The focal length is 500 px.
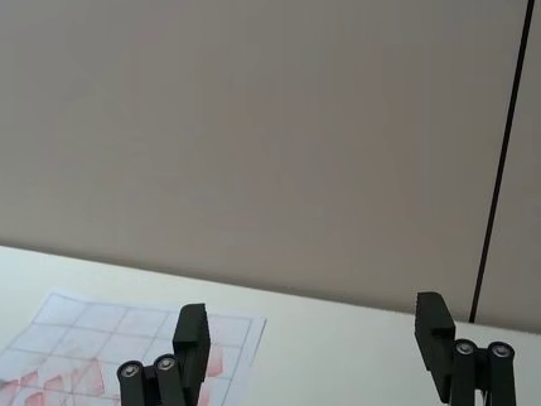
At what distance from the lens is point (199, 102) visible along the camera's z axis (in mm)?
406

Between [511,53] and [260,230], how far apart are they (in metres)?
0.246

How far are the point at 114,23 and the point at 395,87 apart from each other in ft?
0.745

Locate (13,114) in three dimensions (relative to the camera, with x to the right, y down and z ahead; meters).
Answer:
(-0.240, -0.084, 0.473)

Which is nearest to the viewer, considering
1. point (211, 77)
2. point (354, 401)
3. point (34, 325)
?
point (354, 401)

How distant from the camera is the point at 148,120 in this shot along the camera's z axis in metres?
0.430

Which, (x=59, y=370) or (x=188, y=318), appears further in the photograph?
(x=59, y=370)

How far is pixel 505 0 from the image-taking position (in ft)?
0.992

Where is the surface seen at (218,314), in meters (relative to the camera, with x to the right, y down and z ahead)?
(-0.045, 0.097, 0.441)

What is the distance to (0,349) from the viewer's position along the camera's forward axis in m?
0.422

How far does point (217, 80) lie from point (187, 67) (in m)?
0.027

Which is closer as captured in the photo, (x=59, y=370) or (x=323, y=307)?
(x=59, y=370)

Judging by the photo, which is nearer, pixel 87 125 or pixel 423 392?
pixel 423 392

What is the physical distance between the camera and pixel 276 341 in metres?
0.412

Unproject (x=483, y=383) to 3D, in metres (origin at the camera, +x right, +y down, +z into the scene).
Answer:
(0.063, 0.054, 0.145)

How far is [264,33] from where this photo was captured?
1.188 ft

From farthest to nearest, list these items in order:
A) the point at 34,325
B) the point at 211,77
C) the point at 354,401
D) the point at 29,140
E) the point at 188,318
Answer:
the point at 29,140
the point at 34,325
the point at 211,77
the point at 354,401
the point at 188,318

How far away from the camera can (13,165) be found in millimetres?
504

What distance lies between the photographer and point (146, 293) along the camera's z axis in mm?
470

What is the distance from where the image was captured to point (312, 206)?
0.419m

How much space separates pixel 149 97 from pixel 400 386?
304mm

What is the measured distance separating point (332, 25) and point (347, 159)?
4.04 inches

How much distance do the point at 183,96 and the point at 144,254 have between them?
0.176 meters
